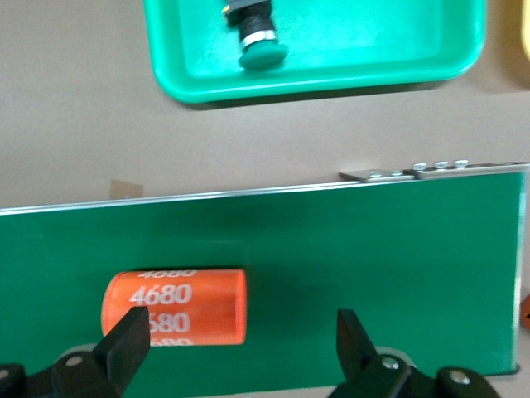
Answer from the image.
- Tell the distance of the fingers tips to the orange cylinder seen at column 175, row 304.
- 5 cm
